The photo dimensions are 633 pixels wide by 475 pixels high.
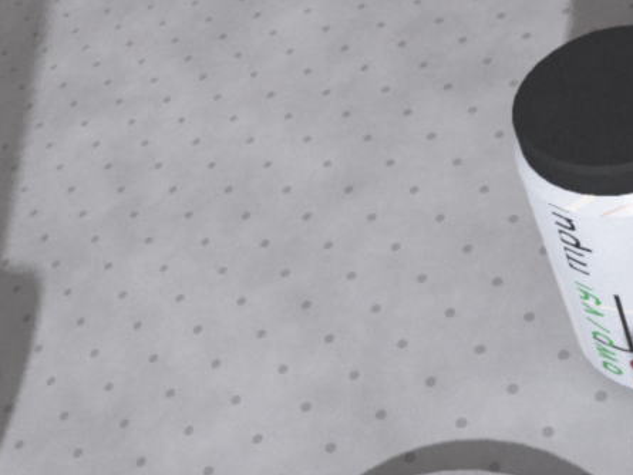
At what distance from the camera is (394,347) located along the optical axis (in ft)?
1.751

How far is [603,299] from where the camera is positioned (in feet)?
1.406

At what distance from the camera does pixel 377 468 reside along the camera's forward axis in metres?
0.496

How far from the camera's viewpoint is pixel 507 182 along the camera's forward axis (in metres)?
0.574

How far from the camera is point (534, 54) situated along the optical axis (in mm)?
626

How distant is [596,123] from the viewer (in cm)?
38.9

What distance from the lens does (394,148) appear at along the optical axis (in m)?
0.618

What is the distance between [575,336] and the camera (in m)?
0.503
